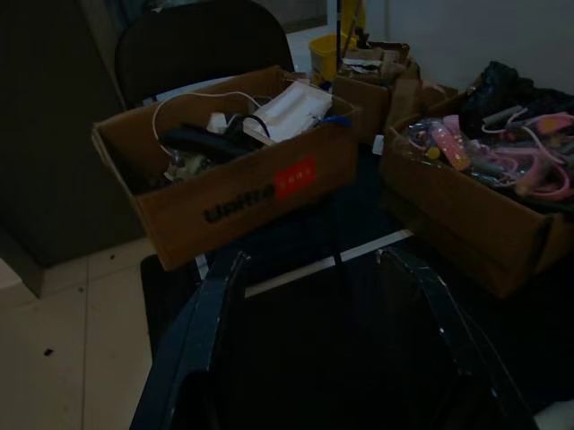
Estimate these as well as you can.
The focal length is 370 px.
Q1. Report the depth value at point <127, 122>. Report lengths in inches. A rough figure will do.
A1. About 31 in from the camera.

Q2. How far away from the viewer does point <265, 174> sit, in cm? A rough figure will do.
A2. I'd estimate 67 cm.

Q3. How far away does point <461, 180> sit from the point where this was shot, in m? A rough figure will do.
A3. Roughly 0.90 m from the viewpoint.

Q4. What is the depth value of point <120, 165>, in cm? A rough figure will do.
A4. About 82 cm from the camera.

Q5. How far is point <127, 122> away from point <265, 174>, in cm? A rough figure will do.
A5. They're about 35 cm apart.

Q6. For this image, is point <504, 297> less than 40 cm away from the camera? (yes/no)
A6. No

